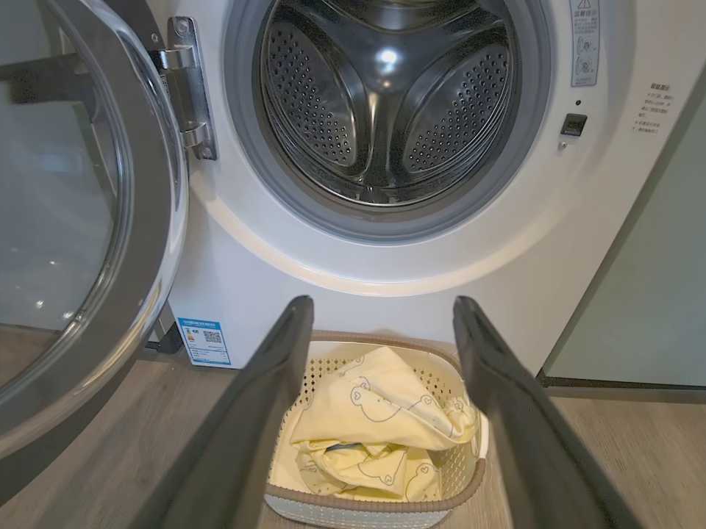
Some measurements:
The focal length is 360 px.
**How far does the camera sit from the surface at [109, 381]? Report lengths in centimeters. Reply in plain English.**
The surface at [109, 381] is at a depth of 26.5 centimetres.

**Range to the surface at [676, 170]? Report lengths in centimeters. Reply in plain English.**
In camera coordinates, the surface at [676, 170] has a depth of 35.5 centimetres.

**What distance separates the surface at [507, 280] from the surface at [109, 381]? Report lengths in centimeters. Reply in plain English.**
From the surface at [507, 280] to the surface at [109, 381] it is 43.2 centimetres.

